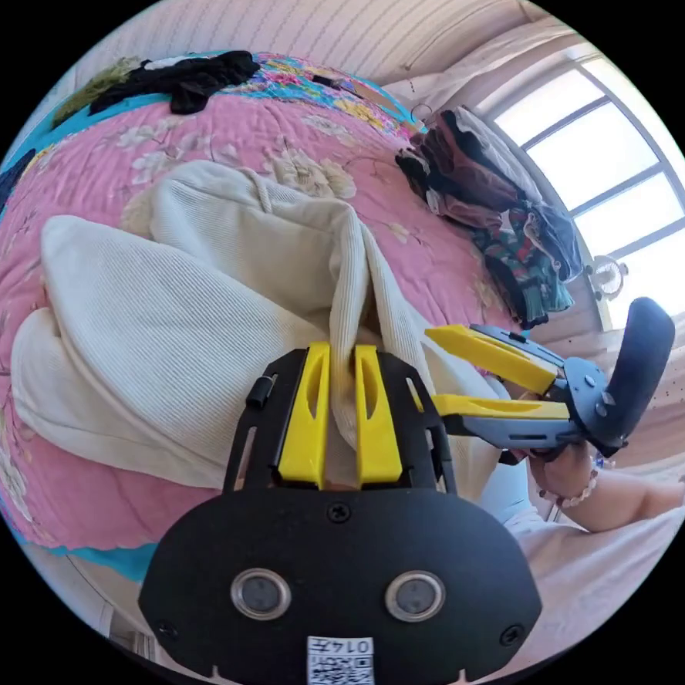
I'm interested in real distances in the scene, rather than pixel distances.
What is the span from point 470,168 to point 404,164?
0.203 meters

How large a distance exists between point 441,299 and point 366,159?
1.302 feet

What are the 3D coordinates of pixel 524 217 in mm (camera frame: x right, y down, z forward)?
(518, -359, 421)

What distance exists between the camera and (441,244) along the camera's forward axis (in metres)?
0.456

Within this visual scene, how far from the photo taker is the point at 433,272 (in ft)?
1.324

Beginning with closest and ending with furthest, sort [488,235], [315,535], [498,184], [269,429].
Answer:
[315,535] → [269,429] → [498,184] → [488,235]

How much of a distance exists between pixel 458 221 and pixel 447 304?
0.364 metres

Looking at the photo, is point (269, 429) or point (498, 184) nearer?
point (269, 429)

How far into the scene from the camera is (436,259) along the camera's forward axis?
0.423 m

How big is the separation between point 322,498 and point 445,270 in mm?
489

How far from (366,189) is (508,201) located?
0.439 meters

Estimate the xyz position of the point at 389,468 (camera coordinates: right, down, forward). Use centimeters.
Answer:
(1.5, 4.0, 6.2)

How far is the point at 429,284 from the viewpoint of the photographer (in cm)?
38.6

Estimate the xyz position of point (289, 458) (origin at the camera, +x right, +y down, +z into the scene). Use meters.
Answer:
(-0.018, 0.038, 0.064)

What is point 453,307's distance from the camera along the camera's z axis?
1.339 feet

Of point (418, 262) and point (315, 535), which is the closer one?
point (315, 535)

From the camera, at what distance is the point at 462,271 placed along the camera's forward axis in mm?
471

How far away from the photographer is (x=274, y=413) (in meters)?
0.078

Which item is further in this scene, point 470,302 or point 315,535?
point 470,302

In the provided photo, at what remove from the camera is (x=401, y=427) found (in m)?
0.074

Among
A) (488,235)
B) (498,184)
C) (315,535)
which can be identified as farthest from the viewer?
(488,235)

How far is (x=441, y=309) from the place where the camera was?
0.386m

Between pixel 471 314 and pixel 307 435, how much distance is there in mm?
489
